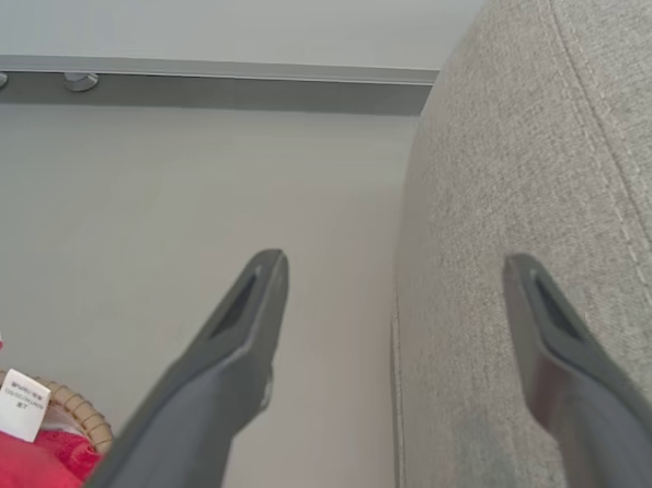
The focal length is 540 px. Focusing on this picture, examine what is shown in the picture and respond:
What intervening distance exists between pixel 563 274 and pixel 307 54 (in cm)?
48.8

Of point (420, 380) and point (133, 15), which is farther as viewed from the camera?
point (133, 15)

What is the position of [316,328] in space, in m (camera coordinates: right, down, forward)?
(-0.008, 0.075, 0.480)

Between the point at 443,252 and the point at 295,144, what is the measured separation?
42.7 centimetres

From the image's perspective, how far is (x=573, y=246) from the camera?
0.146 m

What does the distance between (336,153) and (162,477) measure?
21.85 inches

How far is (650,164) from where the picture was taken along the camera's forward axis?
0.461 ft

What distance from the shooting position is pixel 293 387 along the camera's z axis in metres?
0.449

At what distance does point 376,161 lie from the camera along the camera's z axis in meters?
0.599

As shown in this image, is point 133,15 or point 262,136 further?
point 262,136

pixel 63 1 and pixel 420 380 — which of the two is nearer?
pixel 420 380

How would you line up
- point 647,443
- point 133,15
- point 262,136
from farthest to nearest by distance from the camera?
point 262,136
point 133,15
point 647,443

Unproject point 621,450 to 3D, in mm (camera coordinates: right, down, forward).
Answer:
(37, 26, 65)

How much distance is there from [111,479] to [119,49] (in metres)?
0.597

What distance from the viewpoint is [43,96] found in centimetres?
66.8

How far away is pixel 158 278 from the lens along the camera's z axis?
514 mm

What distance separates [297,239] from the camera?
0.538 meters

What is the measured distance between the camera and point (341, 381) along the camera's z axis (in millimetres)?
452

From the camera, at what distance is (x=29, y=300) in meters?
0.503

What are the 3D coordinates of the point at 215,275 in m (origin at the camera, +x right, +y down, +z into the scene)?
(-0.102, 0.029, 0.515)

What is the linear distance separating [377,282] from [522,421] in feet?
1.198

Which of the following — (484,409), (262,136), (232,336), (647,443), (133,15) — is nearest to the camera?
(647,443)

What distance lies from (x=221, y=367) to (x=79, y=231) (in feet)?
1.698
